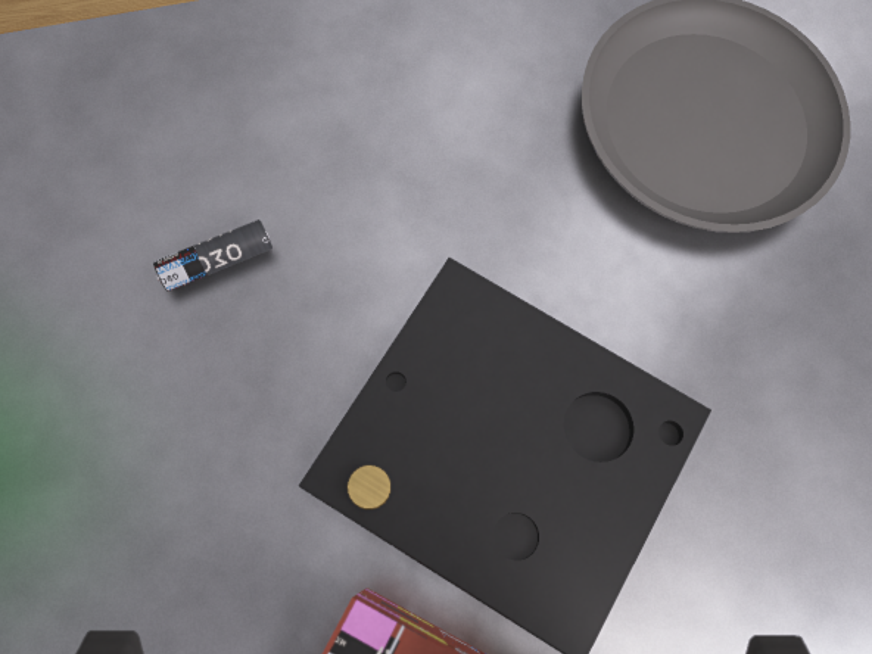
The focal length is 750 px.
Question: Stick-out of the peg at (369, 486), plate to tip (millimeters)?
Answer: 6

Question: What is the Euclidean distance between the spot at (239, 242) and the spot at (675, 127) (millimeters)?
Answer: 218

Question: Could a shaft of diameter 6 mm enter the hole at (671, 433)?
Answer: yep

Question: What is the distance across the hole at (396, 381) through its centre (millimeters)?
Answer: 9

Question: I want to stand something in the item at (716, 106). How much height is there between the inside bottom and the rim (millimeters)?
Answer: 11

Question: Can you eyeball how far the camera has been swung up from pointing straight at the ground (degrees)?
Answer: 18

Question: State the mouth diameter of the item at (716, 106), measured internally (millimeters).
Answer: 124

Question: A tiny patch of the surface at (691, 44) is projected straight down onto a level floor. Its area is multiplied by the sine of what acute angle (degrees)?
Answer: 90

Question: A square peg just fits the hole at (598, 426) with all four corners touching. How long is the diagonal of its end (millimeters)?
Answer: 30

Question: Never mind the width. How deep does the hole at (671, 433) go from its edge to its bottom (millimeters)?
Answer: 6

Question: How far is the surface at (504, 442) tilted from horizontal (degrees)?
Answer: 0

